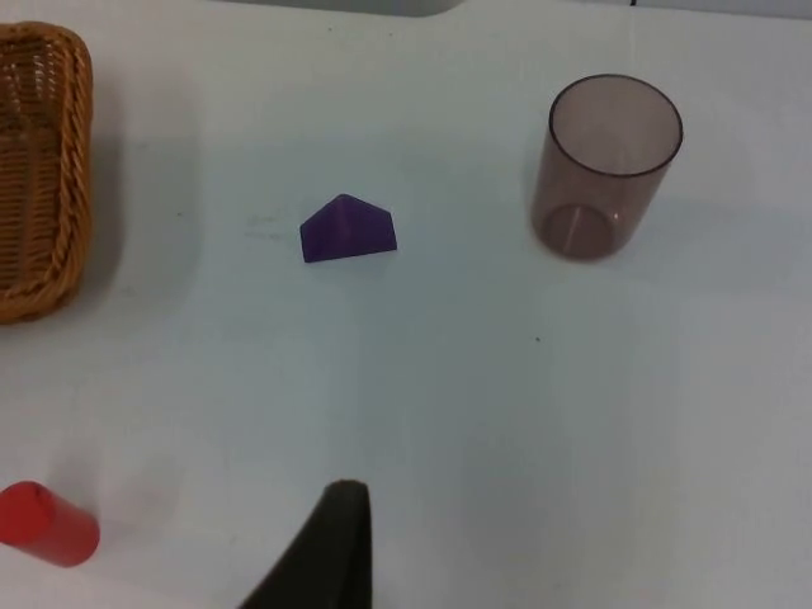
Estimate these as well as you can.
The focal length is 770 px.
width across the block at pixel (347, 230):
4 cm
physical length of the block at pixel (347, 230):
6 cm
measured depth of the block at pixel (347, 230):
46 cm
